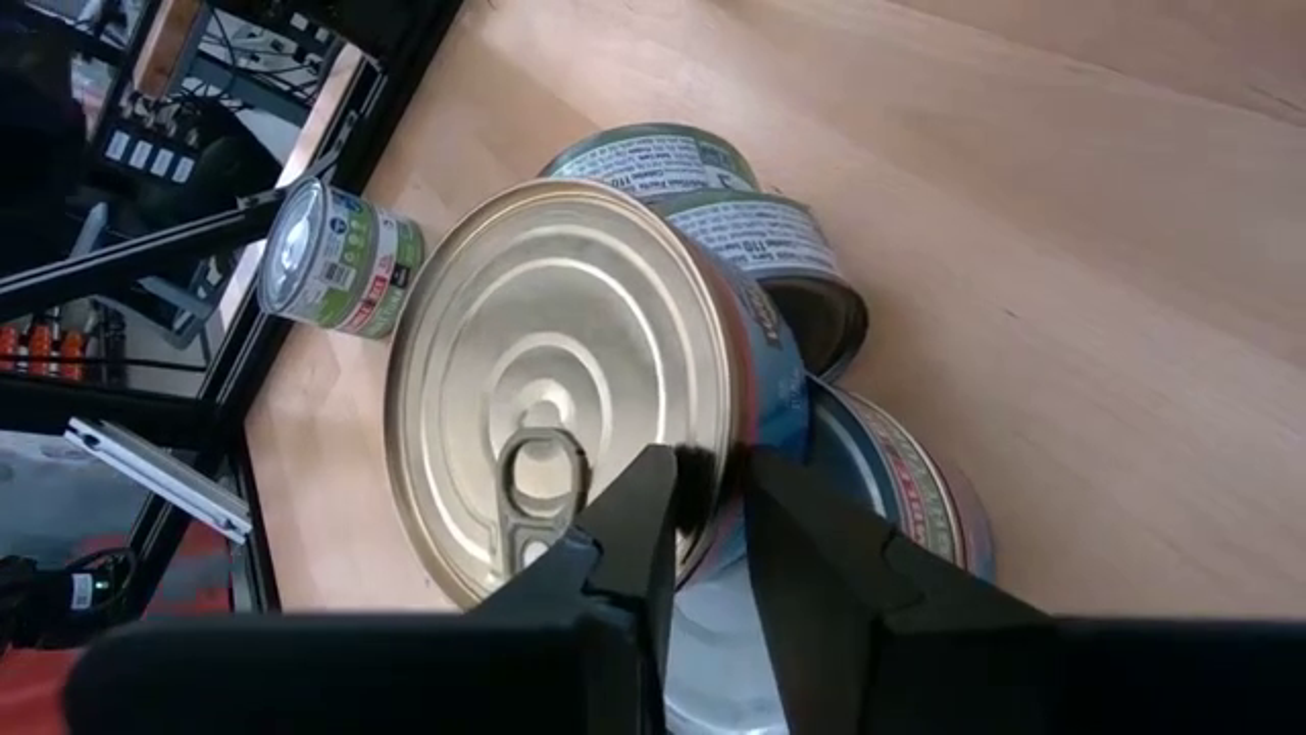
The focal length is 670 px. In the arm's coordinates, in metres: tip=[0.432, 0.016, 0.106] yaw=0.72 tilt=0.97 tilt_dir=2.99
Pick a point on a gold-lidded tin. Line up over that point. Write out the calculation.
Gold-lidded tin: at (562, 388)
Where the gripper would land: (710, 484)
Offset right in the image ≈ -0.025 m
Offset up in the image ≈ 0.019 m
Image right, in the arm's axes = (cos(yaw), sin(yaw)) = (cos(0.72), sin(0.72)) = (0.752, 0.659)
Image up, in the arm's axes = (-sin(yaw), cos(yaw)) = (-0.659, 0.752)
Move = offset right × image right + offset up × image up = -0.025 × (0.752, 0.659) + 0.019 × (-0.659, 0.752) = (-0.031, -0.002) m
Goal = tip + move = (0.432, 0.016) + (-0.031, -0.002) = (0.401, 0.014) m
Distance to move = √((-0.031)² + (-0.002)²) = 0.031 m
Lined up to begin with (within 0.02 m)? 0.031 ≥ 0.02, so no
